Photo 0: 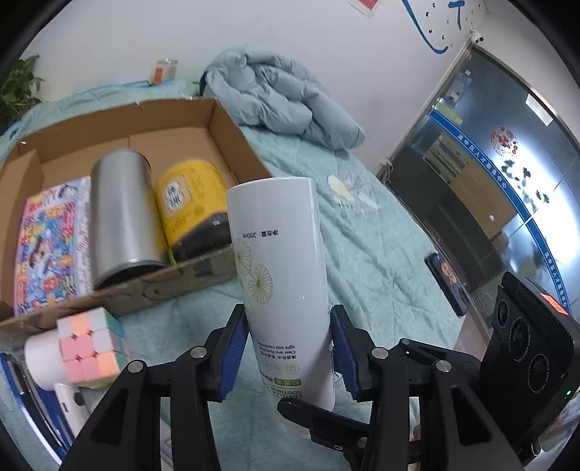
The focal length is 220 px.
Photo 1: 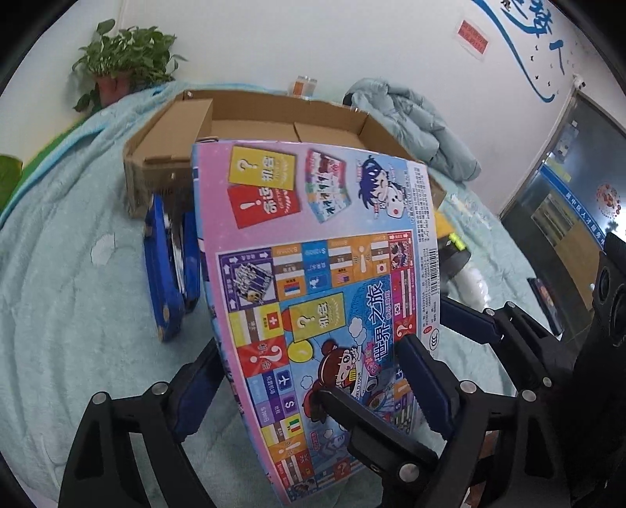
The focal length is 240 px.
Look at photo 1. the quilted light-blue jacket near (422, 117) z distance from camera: 55.6 cm
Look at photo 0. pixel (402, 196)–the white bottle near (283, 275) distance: 259.4 cm
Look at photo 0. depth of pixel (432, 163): 184.4 cm
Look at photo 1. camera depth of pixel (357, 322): 10.6 cm
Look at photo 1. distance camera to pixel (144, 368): 14.0 cm
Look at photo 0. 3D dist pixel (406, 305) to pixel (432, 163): 222.4 cm
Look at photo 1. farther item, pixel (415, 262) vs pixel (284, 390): pixel (415, 262)
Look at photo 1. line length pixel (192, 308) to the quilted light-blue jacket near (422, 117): 75.1 cm
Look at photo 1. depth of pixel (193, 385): 7.7 cm
